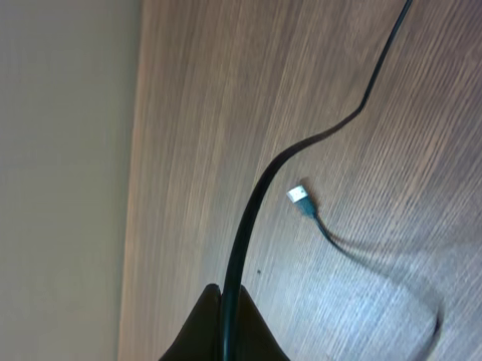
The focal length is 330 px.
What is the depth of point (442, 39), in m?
0.225
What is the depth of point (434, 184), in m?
0.245
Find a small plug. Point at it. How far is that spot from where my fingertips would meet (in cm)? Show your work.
Where the fingertips would meet: at (225, 299), depth ≈ 9.5 cm
Small plug: at (297, 195), depth ≈ 32.3 cm
Forward = object depth - fingertip depth = 32.3 - 9.5 = 22.8 cm
Right of the fingertips ≈ 7.1 cm
Down from the fingertips ≈ -2.0 cm
Straight-line distance = √(forward² + right² + down²) = √(22.8² + 7.1² + (-2.0)²) = 24.0 cm
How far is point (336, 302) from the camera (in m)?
0.319
